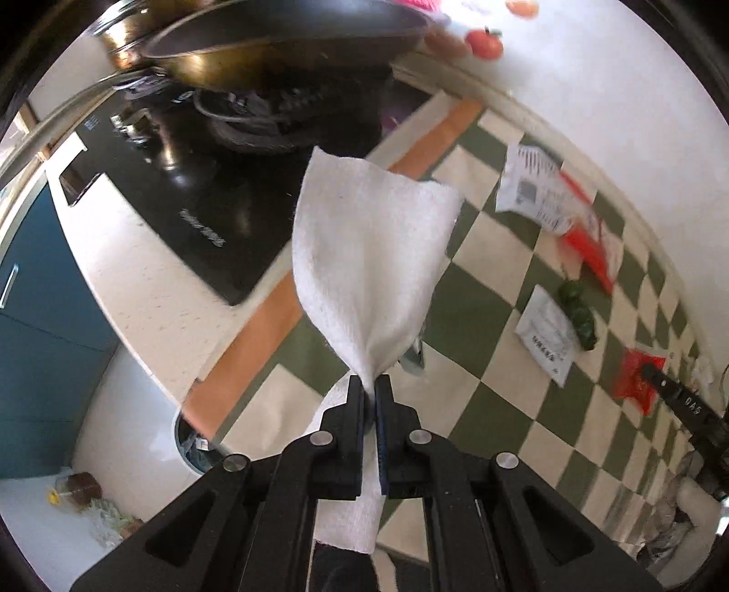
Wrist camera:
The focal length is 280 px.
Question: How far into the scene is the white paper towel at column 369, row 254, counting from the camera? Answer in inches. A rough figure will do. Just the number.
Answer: 5

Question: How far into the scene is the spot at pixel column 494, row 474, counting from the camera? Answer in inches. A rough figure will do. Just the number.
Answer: 2

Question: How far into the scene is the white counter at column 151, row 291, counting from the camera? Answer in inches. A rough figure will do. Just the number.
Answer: 8

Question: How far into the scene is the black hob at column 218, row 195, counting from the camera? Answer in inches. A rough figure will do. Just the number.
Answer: 9

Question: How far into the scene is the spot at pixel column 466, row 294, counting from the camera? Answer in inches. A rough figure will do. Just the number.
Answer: 9

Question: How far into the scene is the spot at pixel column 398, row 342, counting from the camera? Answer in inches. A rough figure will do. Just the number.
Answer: 5

